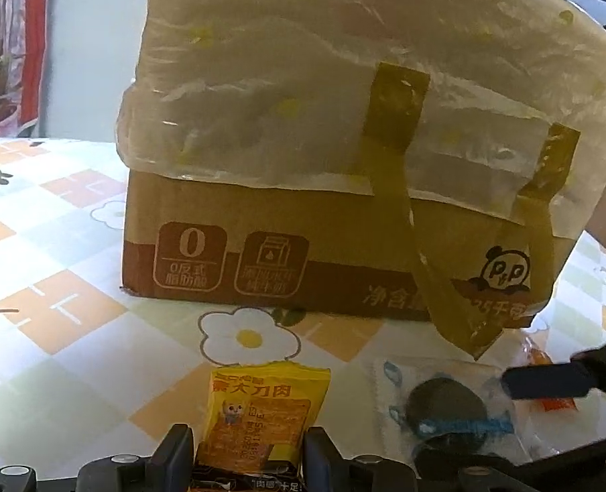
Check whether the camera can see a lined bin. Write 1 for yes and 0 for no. 0
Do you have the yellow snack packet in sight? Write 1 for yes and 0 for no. 1
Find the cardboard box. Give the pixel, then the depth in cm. (x=322, y=261), 27.9 centimetres
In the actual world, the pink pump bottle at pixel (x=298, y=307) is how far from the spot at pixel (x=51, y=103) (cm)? I can't answer that: there isn't a pink pump bottle in the photo.
